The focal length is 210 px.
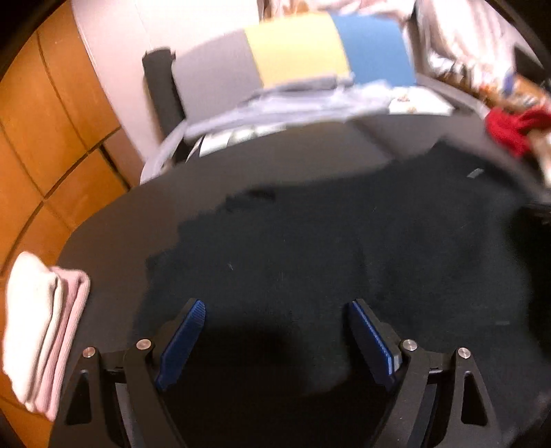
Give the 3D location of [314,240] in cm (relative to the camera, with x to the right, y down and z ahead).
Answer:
(3.3, -0.1, 17.4)

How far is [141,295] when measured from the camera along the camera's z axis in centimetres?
20.1

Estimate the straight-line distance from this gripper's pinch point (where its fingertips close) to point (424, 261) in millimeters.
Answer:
116

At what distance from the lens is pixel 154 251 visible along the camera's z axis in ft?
0.800

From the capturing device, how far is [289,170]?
0.936 feet

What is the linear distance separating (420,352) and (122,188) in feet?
4.053

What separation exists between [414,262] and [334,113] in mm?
633

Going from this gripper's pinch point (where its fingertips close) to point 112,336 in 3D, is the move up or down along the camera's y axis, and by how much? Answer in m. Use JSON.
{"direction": "down", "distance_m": 0.071}

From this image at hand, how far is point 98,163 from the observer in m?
0.725

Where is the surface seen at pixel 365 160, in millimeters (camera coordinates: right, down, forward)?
(125, -112, 261)

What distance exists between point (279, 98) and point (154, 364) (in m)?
0.844

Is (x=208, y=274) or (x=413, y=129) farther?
(x=413, y=129)

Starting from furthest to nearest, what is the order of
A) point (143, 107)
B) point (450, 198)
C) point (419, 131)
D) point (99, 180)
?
point (143, 107) → point (99, 180) → point (419, 131) → point (450, 198)

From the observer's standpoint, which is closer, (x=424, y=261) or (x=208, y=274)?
(x=424, y=261)

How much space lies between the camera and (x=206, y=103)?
2.484 feet

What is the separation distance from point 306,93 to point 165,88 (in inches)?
26.86

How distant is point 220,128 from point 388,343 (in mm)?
803

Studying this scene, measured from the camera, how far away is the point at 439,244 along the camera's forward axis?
0.136 m

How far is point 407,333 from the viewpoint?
10.6 centimetres

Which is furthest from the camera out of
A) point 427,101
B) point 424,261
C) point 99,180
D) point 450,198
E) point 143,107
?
point 143,107

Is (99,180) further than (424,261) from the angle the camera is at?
Yes

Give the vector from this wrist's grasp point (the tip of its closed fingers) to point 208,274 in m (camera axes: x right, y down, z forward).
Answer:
(-0.058, -0.006, 0.051)

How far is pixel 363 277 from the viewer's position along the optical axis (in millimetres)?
140

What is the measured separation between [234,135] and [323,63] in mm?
508

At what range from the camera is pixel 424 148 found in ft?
0.845

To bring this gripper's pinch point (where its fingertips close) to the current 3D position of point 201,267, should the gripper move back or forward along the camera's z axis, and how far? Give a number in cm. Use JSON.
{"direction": "forward", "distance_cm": 5.8}

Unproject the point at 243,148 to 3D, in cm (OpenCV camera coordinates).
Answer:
(-6.0, -17.9, 38.2)
